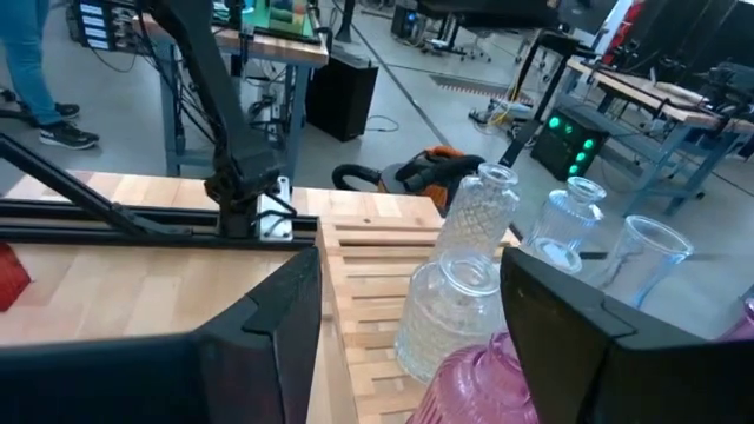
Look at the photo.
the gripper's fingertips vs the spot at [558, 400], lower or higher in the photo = Higher
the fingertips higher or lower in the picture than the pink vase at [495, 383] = Higher
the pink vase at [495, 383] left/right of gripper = Right
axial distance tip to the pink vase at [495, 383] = 5.3 centimetres
